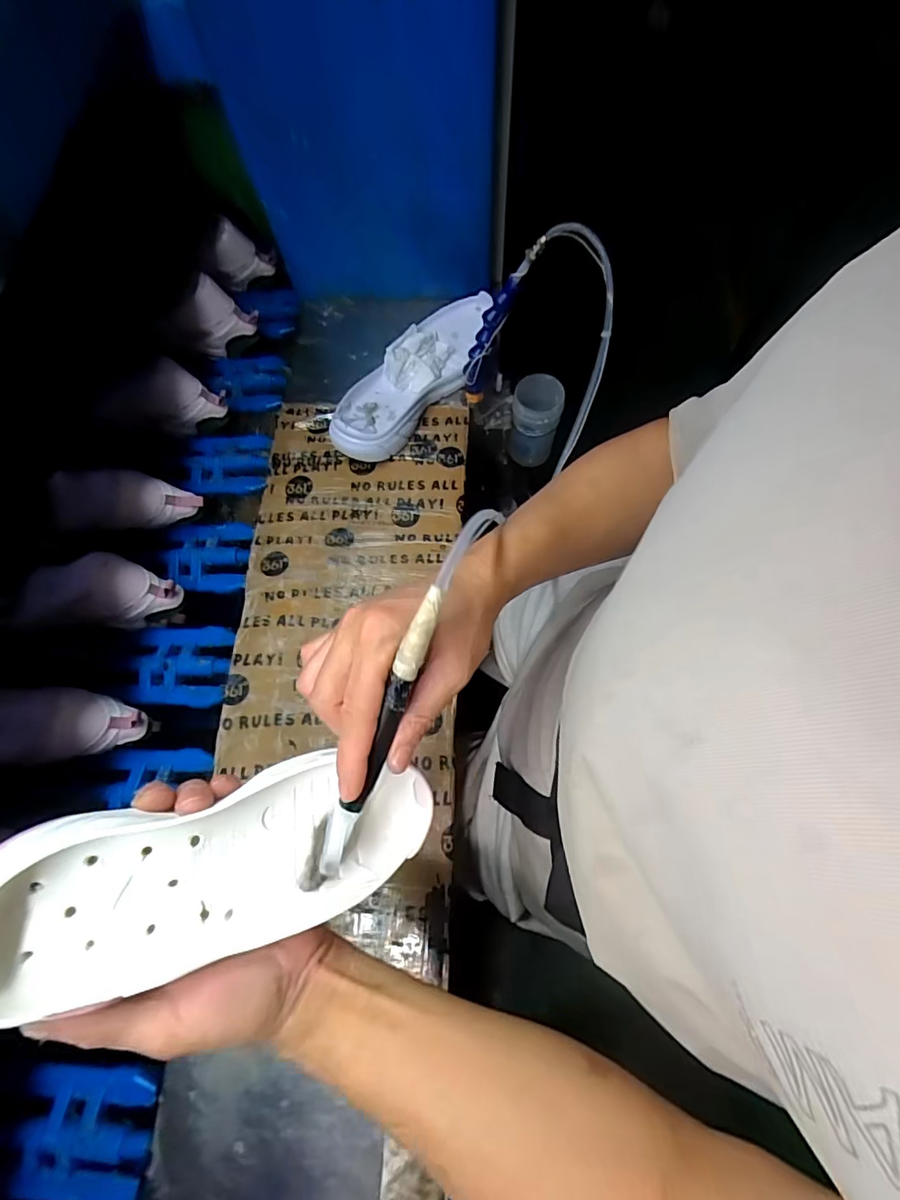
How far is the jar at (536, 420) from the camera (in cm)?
74.6
